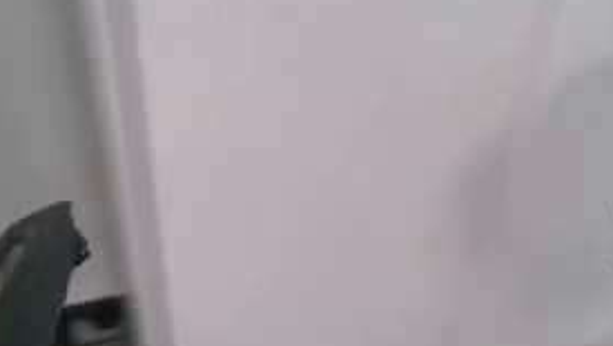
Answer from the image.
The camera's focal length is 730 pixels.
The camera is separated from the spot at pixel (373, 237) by 51.9 centimetres.
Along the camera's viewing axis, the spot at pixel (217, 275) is 48.0 centimetres out.
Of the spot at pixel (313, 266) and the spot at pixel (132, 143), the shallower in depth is the spot at pixel (132, 143).
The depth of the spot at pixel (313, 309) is 54.0 centimetres.
